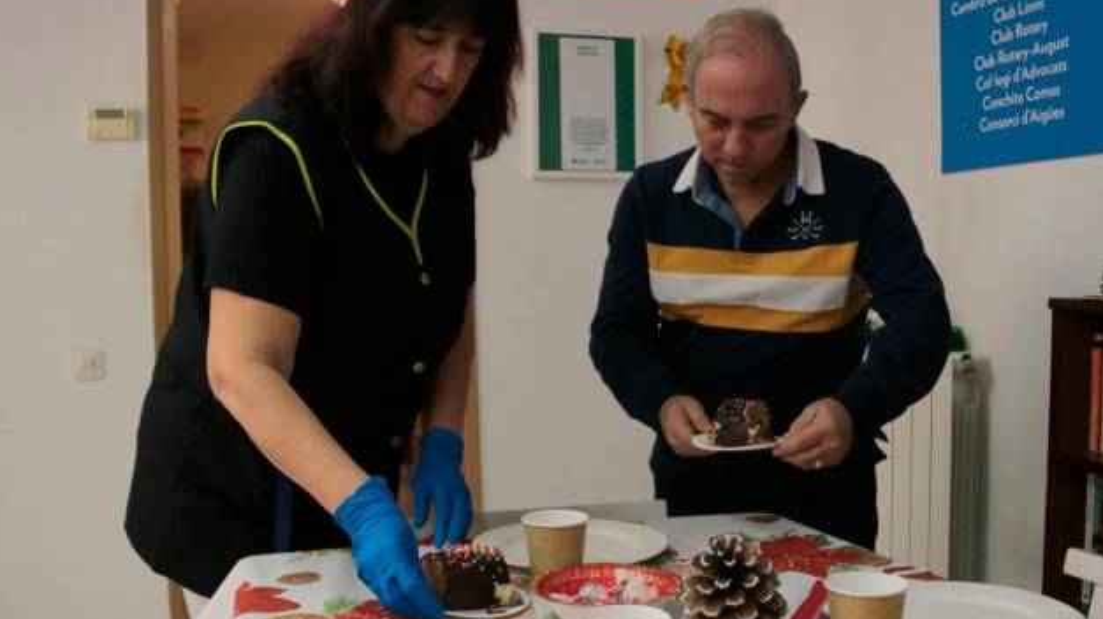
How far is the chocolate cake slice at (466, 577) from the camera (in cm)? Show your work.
Endpoints: (424, 571), (509, 571)
Real size ≈ 8.1 cm
Size in pixels = 509 − 424 = 85 px
Focal length ≈ 1080 px
Distance from the camera = focal length × real size ÷ size in pixels = 1080 × 8.1 ÷ 85 = 102.9 cm
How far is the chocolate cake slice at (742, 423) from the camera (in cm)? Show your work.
Endpoints: (713, 422), (770, 422)
Real size ≈ 8.0 cm
Size in pixels = 770 − 713 = 57 px
Distance from the camera = focal length × real size ÷ size in pixels = 1080 × 8.0 ÷ 57 = 151.6 cm
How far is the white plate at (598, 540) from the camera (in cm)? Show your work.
Endpoints: (476, 542), (666, 535)
Real size ≈ 22.3 cm
Size in pixels = √((666 − 476)² + (542 − 535)²) = 190 px
Distance from the camera = focal length × real size ÷ size in pixels = 1080 × 22.3 ÷ 190 = 126.8 cm
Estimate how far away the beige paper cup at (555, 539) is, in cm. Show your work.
Endpoints: (535, 510), (535, 579)
Real size ≈ 7.2 cm
Size in pixels = 579 − 510 = 69 px
Distance from the camera = focal length × real size ÷ size in pixels = 1080 × 7.2 ÷ 69 = 112.7 cm
